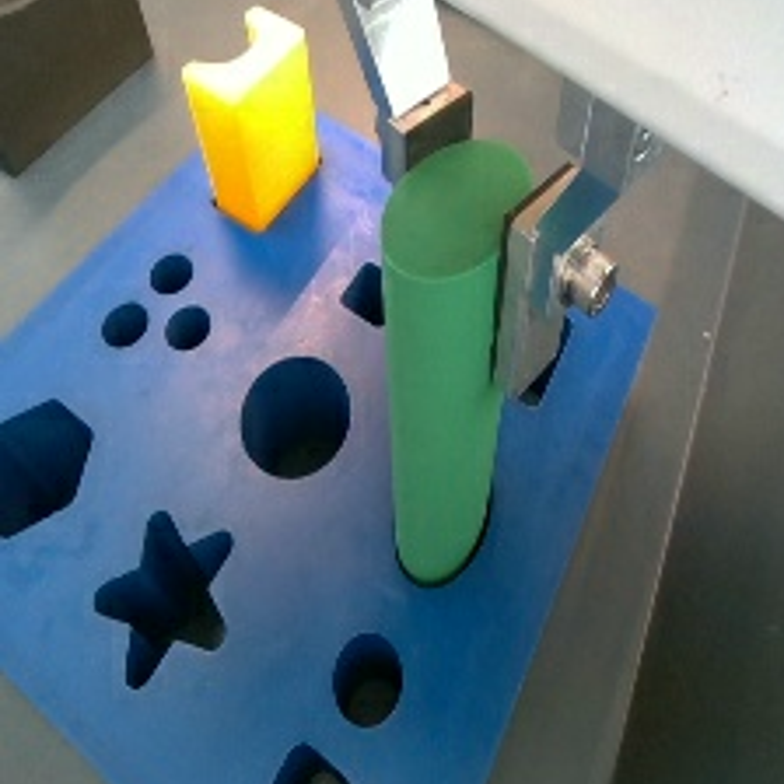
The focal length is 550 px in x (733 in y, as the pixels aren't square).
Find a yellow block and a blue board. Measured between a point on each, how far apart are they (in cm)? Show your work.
Yellow block: pixel (250, 120), depth ~ 22.6 cm
Blue board: pixel (208, 726), depth ~ 17.1 cm
Difference across the image ~ 16.6 cm
Depth difference = 22.6 - 17.1 = 5.5 cm
Straight-line distance = sqrt(difference across the image**2 + depth difference**2) = sqrt(16.6**2 + 5.5**2) = 17.5 cm
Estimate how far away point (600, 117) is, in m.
0.098
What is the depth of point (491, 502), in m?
0.207
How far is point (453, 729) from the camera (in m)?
0.175
